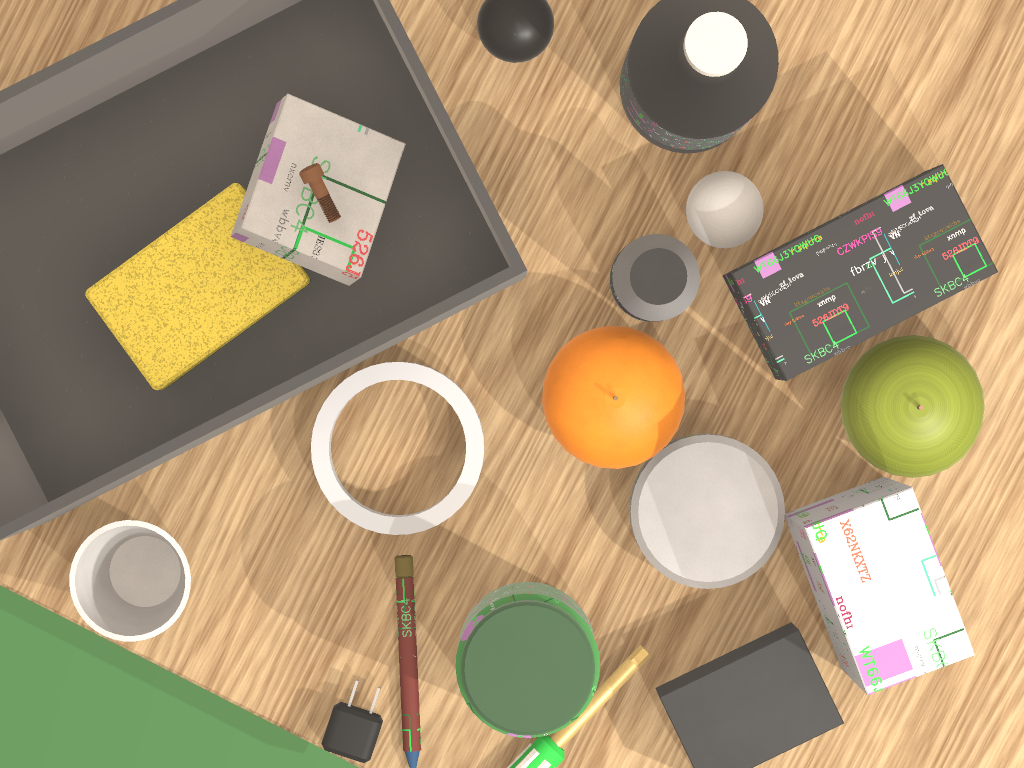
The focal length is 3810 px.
Compute the depth of the can located at (x=707, y=511) in camera coordinates. -> 2.09 m
Please report the distance between the lens and the jar located at (x=527, y=660). -> 2.01 m
Find the distance between the block located at (x=750, y=703) and the camera. -> 2.07 m
How far away does the ball located at (x=515, y=28) sit from the point where this was shot? -> 2.08 m
whats closer to the camera the spot at pixel (x=18, y=269) or the spot at pixel (x=190, y=718) -> the spot at pixel (x=18, y=269)
What's the depth to the spot at pixel (x=960, y=362)? -> 2.07 m
Depth estimate for the spot at pixel (x=592, y=659), please. -> 2.01 m
